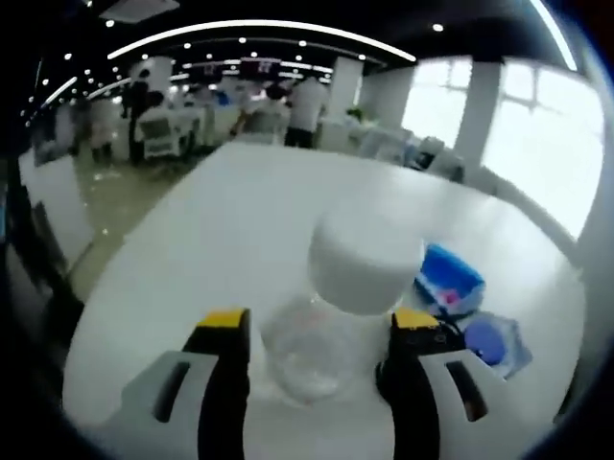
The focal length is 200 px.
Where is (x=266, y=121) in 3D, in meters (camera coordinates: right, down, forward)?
(-0.475, -1.019, 1.785)

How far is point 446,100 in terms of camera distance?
8.261ft

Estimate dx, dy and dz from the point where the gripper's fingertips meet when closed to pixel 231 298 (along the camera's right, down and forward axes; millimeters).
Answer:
(-93, 35, 87)

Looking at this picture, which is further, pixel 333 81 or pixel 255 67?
pixel 333 81

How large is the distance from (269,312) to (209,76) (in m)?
3.494

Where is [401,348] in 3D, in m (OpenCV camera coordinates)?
(0.035, 0.049, 0.065)

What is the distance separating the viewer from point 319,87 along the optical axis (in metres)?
2.129

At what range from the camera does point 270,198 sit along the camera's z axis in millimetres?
422

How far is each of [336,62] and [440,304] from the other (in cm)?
593.7

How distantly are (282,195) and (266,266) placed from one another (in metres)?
0.219

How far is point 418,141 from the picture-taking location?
263.9 centimetres

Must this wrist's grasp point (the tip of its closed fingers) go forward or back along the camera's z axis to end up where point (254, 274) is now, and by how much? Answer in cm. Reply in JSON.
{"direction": "forward", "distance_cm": 12.5}

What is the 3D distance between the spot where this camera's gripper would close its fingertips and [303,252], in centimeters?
18.0

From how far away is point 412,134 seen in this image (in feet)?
7.174

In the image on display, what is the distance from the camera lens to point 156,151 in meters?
1.825

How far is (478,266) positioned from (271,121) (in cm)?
200.8

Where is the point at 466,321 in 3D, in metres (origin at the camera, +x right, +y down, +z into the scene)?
(0.218, 0.139, 0.206)

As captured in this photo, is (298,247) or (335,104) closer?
(298,247)

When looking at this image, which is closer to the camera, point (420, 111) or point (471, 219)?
point (471, 219)

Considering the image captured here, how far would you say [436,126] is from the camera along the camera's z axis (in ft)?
9.416

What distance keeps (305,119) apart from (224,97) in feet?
9.191

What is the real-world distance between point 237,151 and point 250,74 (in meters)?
2.525

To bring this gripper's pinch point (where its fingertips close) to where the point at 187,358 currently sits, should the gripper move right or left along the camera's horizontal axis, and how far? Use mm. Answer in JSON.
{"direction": "left", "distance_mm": 47}

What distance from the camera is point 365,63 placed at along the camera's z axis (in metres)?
4.450

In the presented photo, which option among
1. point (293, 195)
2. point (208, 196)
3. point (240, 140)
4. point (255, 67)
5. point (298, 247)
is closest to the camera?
point (298, 247)

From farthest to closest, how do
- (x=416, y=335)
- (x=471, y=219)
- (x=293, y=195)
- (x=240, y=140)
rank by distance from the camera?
(x=240, y=140) > (x=471, y=219) > (x=293, y=195) > (x=416, y=335)

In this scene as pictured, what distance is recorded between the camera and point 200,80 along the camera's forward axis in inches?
86.77
